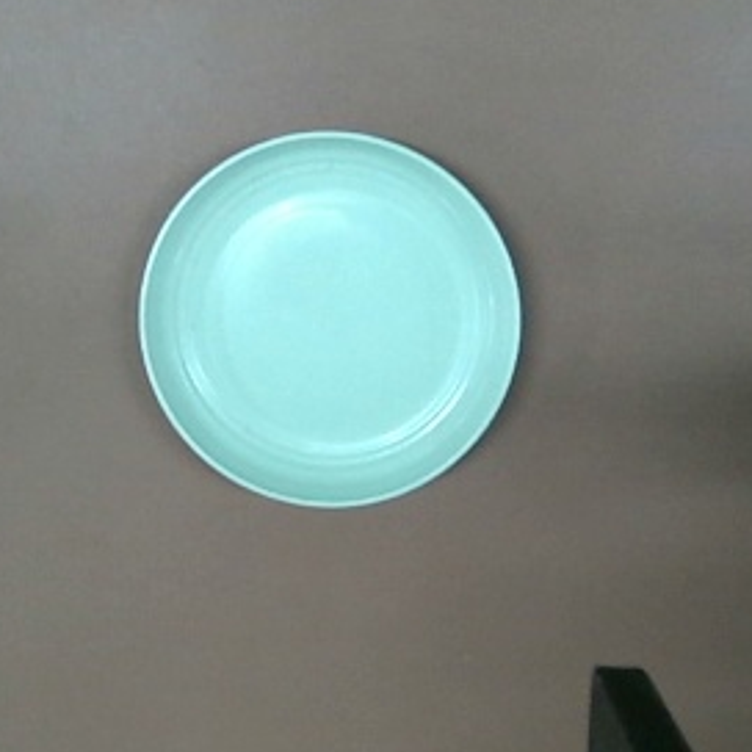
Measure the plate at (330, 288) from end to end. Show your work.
True size ≈ 19.7 cm
Edges: (142, 320), (518, 320)
Size in the image = 518 - 142 = 376 px
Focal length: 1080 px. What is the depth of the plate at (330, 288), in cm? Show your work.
Distance = focal length * true size / size in the image = 1080 * 19.7 / 376 = 56.6 cm
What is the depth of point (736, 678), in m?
0.607
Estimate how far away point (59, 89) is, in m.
0.568
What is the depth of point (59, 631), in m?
0.622
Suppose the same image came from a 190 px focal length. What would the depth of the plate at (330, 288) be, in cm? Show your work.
Distance = focal length * true size / size in the image = 190 * 19.7 / 376 = 10.0 cm
